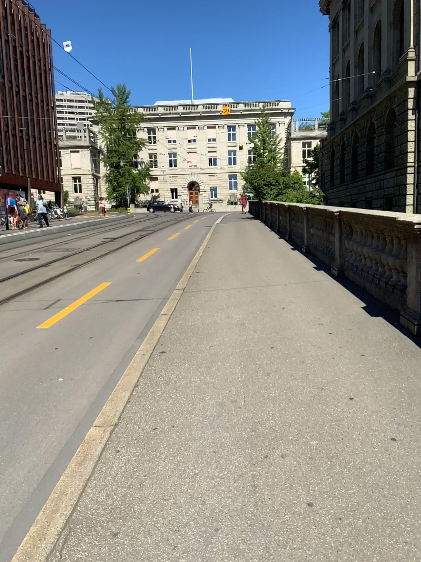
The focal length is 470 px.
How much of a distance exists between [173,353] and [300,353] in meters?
1.12

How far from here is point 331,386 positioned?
330cm

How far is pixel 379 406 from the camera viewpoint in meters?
2.97

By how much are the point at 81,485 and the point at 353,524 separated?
1.31 metres

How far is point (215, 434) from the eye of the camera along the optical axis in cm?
276

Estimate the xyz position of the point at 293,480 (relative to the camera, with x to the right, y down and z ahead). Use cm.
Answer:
(40, 98, 227)

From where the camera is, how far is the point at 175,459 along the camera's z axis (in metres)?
2.53

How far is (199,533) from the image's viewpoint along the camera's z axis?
1966 mm

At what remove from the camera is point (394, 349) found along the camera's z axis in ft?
13.0

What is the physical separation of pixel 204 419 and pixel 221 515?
910 mm

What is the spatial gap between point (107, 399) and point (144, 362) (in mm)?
753

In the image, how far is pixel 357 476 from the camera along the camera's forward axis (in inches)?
89.4

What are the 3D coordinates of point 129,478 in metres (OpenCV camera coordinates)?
(-0.42, 1.01, 2.37)

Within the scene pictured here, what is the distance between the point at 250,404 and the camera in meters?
3.13

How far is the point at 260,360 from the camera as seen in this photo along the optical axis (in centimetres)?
387

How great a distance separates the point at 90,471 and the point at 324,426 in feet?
4.44

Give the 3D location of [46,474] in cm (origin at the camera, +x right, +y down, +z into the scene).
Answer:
(-90, 106, 255)
